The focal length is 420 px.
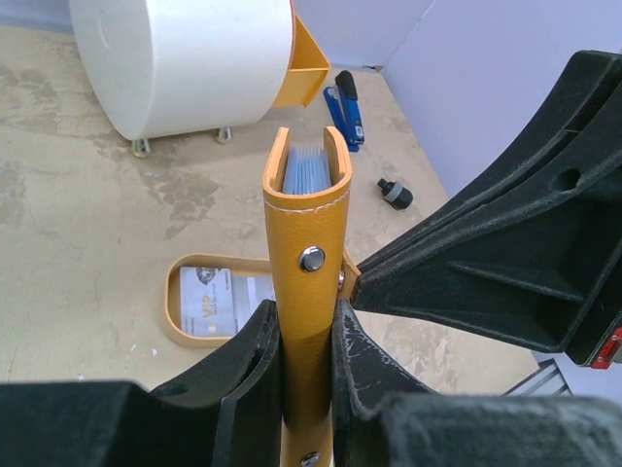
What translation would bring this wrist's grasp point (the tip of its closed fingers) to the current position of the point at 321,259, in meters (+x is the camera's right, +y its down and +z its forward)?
(0.002, -0.020, -0.050)

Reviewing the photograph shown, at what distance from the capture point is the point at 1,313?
41.4 cm

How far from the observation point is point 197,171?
0.597m

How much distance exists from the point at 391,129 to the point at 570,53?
34.3cm

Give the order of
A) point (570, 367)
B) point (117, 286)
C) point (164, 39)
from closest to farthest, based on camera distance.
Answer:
point (164, 39)
point (117, 286)
point (570, 367)

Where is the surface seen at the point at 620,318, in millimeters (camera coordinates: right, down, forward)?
(102, 28, 130)

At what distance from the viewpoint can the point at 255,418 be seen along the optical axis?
69 mm

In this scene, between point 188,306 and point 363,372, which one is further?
point 188,306

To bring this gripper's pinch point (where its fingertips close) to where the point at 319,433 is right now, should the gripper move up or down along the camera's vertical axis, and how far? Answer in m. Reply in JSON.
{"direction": "down", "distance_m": 0.036}

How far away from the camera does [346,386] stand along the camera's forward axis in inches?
2.92

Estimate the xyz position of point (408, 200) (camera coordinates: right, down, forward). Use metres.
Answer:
(0.175, -0.058, 0.741)

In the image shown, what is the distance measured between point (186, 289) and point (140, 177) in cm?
16.9

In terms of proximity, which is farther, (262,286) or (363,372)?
(262,286)

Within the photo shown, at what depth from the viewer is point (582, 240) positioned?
139mm

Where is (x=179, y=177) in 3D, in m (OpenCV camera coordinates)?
(-0.178, -0.076, 0.578)

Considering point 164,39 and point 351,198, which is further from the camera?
point 351,198

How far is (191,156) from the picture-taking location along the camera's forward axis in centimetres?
60.6

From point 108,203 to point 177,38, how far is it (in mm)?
220

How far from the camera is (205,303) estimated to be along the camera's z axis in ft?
1.605

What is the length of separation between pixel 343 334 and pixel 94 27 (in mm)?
531

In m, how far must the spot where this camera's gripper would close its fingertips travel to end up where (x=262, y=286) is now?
0.405

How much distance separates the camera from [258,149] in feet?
2.199

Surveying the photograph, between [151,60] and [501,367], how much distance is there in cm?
68.2

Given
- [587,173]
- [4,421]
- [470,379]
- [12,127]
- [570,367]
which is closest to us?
[4,421]

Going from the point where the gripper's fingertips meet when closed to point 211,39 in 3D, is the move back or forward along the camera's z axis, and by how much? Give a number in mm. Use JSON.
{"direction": "forward", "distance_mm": 276}

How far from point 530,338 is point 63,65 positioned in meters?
0.653

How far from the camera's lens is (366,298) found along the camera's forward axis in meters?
0.149
